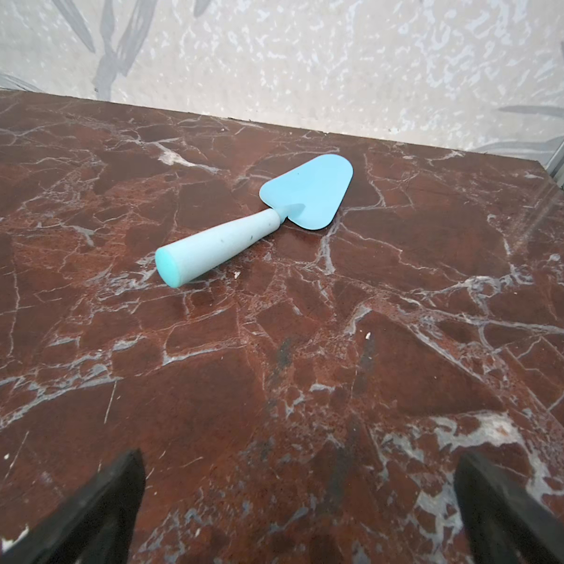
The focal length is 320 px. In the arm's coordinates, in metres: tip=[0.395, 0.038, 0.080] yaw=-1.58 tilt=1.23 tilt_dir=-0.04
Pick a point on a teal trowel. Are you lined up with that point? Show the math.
Teal trowel: at (302, 196)
Where the gripper would land if lowered vertically: (277, 515)
Gap right in the image: about 0.014 m
Gap up in the image: about 0.217 m
Image right, in the arm's axes = (cos(yaw), sin(yaw)) = (cos(-1.58), sin(-1.58)) = (-0.009, -1.000)
Image up, in the arm's axes = (-sin(yaw), cos(yaw)) = (1.000, -0.009)
Move = gap right * image right + gap up * image up = 0.014 * (-0.009, -1.000) + 0.217 * (1.000, -0.009) = (0.217, -0.016) m
New position = tip + move = (0.395, 0.038) + (0.217, -0.016) = (0.612, 0.022) m
Length of the move = sqrt(0.217^2 + (-0.016)^2) = 0.218 m
Lined up (within 0.02 m)? 0.218 >= 0.02, so no
